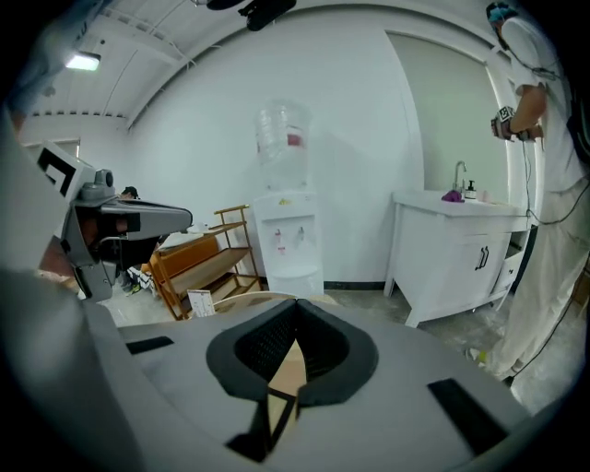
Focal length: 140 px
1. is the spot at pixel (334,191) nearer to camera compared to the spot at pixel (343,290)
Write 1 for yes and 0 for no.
1
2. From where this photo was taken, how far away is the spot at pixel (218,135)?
40.0 inches
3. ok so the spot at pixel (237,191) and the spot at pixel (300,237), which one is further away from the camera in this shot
the spot at pixel (237,191)
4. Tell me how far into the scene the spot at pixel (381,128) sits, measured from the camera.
28.0 inches
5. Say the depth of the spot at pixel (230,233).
50.1 inches
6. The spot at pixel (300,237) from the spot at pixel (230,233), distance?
35.5 inches
